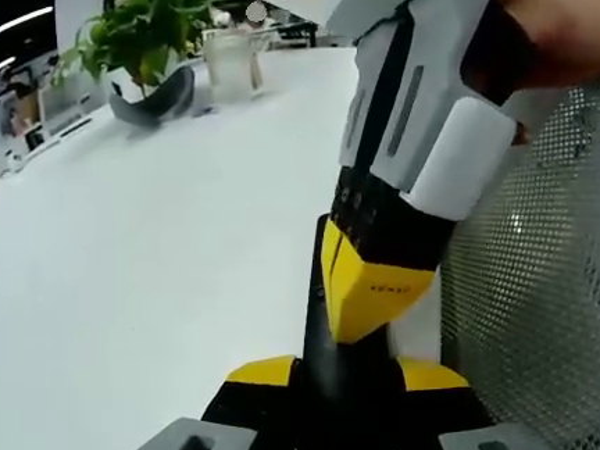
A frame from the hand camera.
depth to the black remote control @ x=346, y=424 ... 8.5 centimetres
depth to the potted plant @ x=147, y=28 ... 39.5 centimetres
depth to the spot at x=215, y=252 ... 20.4 centimetres
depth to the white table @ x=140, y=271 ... 19.5 centimetres
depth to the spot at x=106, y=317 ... 16.3 centimetres
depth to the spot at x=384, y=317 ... 9.2 centimetres
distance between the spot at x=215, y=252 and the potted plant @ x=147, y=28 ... 47.5 centimetres
